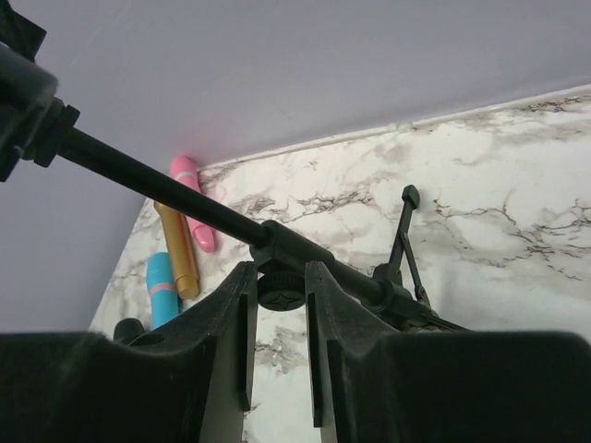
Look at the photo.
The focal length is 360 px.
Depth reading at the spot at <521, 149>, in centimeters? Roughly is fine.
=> 26cm
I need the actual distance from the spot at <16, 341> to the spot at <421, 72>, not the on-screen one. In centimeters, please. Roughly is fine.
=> 33cm
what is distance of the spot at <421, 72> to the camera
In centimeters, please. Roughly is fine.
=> 30cm
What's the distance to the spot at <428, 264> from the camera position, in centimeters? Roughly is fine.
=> 28cm
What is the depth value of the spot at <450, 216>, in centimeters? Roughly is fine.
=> 28cm
